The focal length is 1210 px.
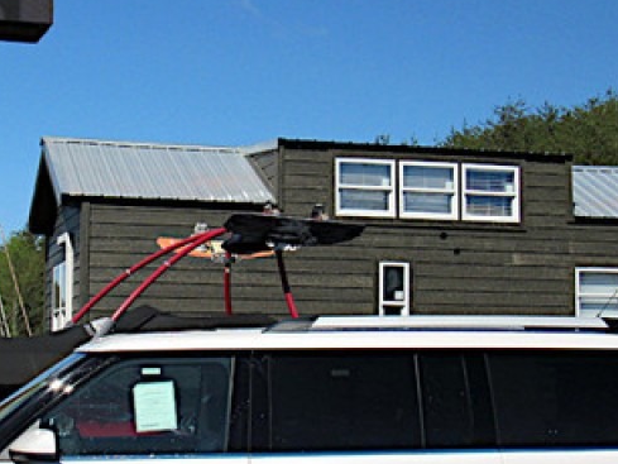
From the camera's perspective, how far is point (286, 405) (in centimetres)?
568

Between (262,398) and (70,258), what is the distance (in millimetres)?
12729

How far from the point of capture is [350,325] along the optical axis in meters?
6.00

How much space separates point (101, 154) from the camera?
61.4ft

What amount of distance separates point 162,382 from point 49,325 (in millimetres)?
15394

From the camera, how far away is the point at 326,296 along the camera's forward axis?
18169 mm

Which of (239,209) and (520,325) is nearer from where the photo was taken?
(520,325)

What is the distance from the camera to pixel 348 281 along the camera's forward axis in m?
18.3

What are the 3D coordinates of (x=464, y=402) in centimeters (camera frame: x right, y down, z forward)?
(74, 81, 584)

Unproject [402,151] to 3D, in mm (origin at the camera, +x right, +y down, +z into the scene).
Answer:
(1419, -1233, 18822)

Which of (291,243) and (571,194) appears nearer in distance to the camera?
(291,243)

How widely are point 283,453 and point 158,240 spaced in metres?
11.2

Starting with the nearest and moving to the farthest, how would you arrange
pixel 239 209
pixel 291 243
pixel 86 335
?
pixel 86 335, pixel 291 243, pixel 239 209

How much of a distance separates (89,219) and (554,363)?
11893 mm

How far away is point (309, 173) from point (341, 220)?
2.93 ft

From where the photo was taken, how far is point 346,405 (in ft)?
18.8

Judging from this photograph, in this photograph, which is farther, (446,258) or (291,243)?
(446,258)

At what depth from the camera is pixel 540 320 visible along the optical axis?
630 cm

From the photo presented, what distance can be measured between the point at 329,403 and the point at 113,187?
481 inches

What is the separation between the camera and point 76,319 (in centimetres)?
1603

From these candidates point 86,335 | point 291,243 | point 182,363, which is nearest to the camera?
point 182,363

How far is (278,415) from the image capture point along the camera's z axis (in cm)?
565

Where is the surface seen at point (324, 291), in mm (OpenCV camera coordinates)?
(222, 887, 18167)
